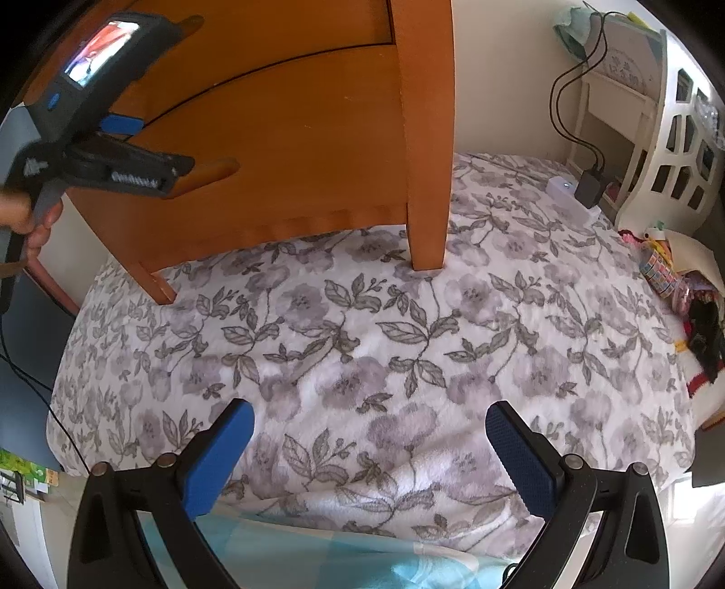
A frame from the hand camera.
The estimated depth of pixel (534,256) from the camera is 13.5 inches.
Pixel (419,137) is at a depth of 8.0 inches.
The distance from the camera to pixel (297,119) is 7.2 inches.
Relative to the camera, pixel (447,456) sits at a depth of 9.1 inches.
